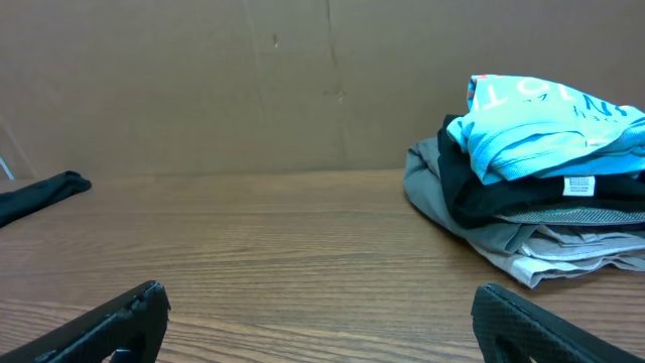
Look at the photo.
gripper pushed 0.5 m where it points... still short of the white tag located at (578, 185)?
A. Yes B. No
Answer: B
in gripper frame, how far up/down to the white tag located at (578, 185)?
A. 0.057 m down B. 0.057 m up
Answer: A
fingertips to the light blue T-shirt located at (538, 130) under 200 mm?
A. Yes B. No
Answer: B
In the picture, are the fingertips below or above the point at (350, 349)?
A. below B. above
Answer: B
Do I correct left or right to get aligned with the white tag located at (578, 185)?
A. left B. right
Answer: B
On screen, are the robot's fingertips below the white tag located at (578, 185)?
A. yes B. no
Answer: A
